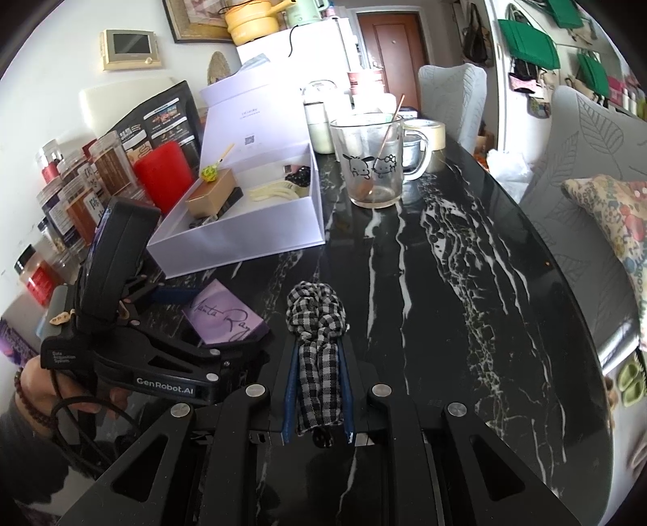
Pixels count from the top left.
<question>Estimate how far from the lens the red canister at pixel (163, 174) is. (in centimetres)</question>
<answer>34.9 centimeters</answer>
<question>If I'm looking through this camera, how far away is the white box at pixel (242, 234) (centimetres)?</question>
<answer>26.0 centimeters</answer>
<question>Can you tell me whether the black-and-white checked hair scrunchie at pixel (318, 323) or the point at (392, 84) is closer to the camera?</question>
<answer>the black-and-white checked hair scrunchie at pixel (318, 323)</answer>
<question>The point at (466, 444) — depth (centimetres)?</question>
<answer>4.7 centimeters</answer>
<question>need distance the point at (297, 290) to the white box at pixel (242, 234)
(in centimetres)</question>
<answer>14.6 centimeters</answer>
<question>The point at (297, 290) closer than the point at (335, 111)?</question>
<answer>yep</answer>
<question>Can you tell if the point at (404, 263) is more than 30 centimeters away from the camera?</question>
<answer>nope</answer>
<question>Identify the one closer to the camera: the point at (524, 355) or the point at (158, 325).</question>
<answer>the point at (524, 355)</answer>
